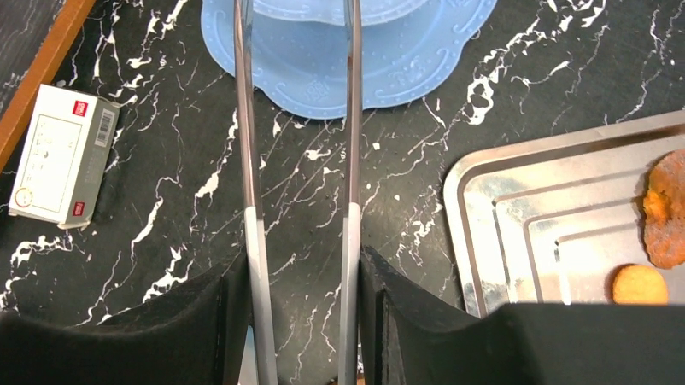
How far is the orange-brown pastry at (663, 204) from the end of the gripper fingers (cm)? About 32 centimetres.
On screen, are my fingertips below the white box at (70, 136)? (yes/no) Yes.
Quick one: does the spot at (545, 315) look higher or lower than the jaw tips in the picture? Lower.
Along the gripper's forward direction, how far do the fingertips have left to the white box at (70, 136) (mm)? About 167 millimetres.
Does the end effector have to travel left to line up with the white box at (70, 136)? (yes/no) Yes.
